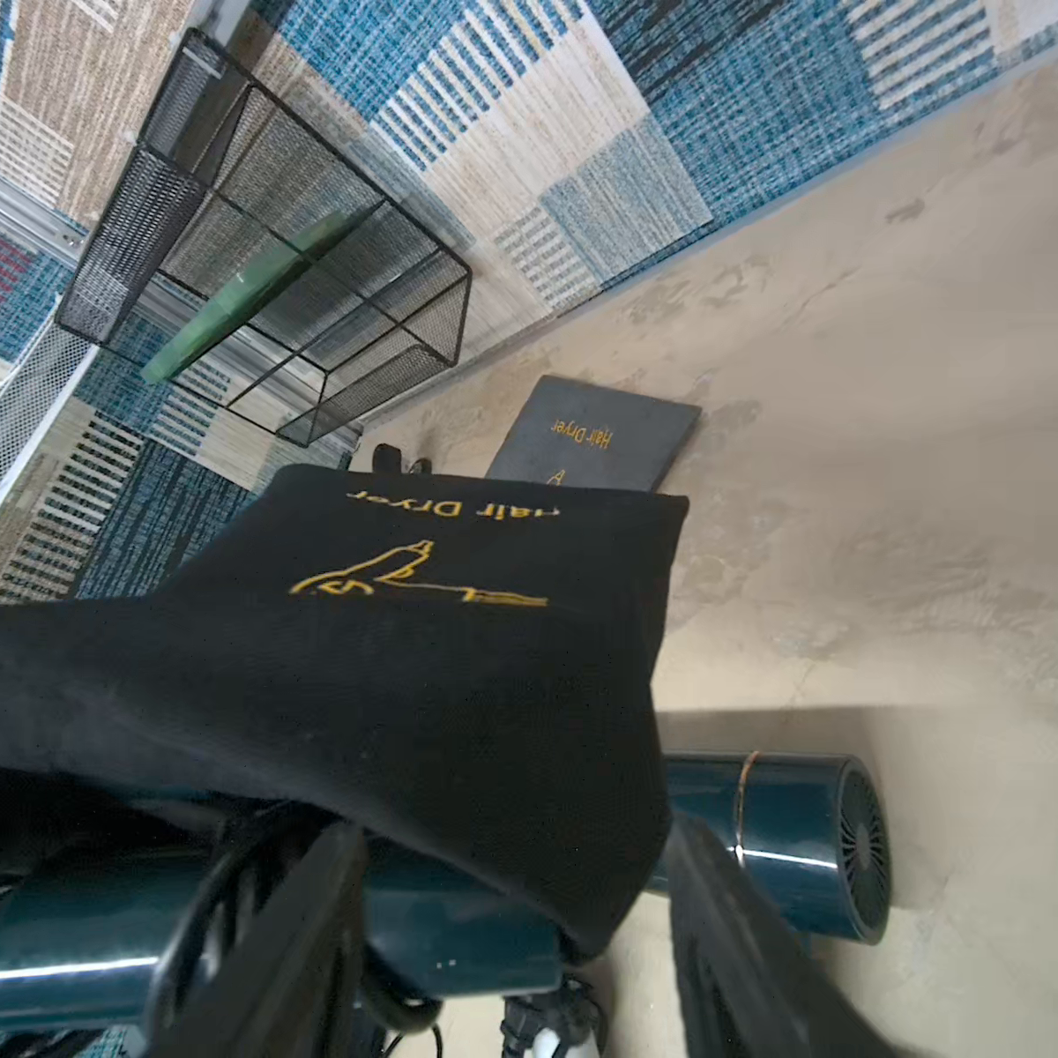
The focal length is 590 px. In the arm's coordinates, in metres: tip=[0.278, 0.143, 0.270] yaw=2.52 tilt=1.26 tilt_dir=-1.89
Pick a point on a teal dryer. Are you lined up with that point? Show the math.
Teal dryer: pixel (781, 844)
Where the gripper would land if lowered vertically: (609, 885)
Offset right in the picture ≈ -0.032 m, after correcting for the viewing angle (in raw pixels, the point is right of the landing spot)
Offset up in the picture ≈ 0.039 m
Picture right, in the arm's axes = (cos(yaw), sin(yaw)) = (cos(2.52), sin(2.52)) = (-0.813, 0.582)
Picture up, in the arm's axes = (-sin(yaw), cos(yaw)) = (-0.582, -0.813)
Move = offset right × picture right + offset up × picture up = -0.032 × (-0.813, 0.582) + 0.039 × (-0.582, -0.813) = (0.003, -0.050) m
Target = tip + move = (0.278, 0.143) + (0.003, -0.050) = (0.281, 0.093) m
Length of the move = √(0.003² + (-0.050)²) = 0.050 m
Lined up (within 0.02 m)? 0.050 ≥ 0.02, so no
